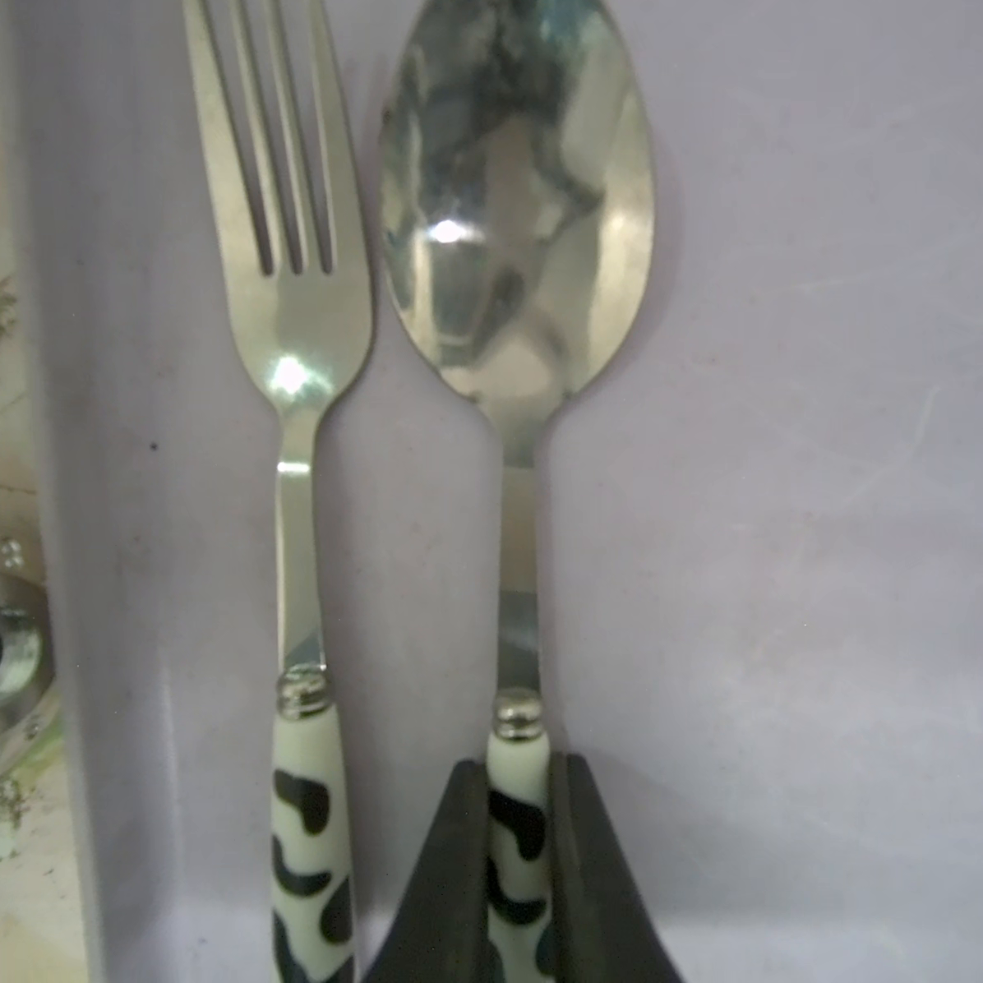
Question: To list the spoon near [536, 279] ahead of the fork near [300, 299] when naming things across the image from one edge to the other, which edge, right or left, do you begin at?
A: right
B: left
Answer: A

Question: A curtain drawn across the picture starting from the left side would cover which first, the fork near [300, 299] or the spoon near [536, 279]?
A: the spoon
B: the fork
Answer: B

